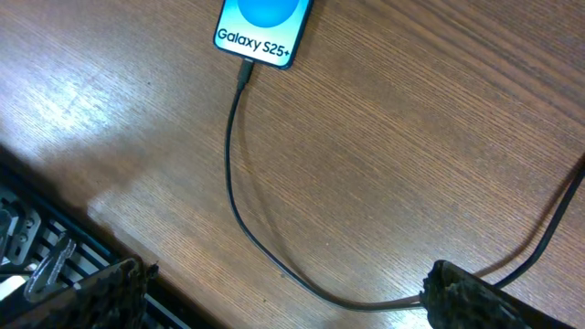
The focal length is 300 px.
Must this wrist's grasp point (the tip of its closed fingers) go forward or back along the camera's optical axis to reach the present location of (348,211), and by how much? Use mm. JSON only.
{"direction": "forward", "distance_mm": 161}

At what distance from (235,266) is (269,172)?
98mm

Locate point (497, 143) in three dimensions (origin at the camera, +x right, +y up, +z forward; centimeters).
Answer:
(15.9, 1.5, 22.6)

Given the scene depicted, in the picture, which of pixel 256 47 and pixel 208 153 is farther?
pixel 208 153

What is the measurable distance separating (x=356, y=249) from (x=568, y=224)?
15.8cm

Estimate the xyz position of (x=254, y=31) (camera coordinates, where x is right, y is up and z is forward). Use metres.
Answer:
(-0.030, 0.112, 0.250)

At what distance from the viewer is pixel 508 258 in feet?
0.757

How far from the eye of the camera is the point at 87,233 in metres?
0.310

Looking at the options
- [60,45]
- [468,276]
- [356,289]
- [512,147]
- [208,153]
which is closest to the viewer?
[468,276]

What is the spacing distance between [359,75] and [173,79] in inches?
6.80

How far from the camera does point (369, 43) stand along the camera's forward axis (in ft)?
0.788

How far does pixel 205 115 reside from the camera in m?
0.277

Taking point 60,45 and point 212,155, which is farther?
point 60,45

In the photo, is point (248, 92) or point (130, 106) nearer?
point (248, 92)

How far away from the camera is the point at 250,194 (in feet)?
0.899

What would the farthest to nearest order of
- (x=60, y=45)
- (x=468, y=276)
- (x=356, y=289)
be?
1. (x=60, y=45)
2. (x=356, y=289)
3. (x=468, y=276)

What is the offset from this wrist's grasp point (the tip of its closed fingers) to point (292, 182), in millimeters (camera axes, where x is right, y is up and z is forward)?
(3, 18, 170)

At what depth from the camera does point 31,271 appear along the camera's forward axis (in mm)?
312

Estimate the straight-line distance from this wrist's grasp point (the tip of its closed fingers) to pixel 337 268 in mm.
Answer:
182

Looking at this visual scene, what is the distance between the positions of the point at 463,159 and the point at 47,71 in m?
0.416

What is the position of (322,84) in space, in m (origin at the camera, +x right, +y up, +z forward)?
(0.027, 0.067, 0.251)

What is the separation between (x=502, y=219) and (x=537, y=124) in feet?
0.249

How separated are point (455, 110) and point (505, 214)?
0.294 feet

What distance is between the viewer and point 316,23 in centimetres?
24.8

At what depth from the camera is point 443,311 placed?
0.283 feet

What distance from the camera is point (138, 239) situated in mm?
307

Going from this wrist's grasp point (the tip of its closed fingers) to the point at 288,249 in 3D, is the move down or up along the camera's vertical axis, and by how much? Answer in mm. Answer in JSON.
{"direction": "down", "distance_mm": 44}
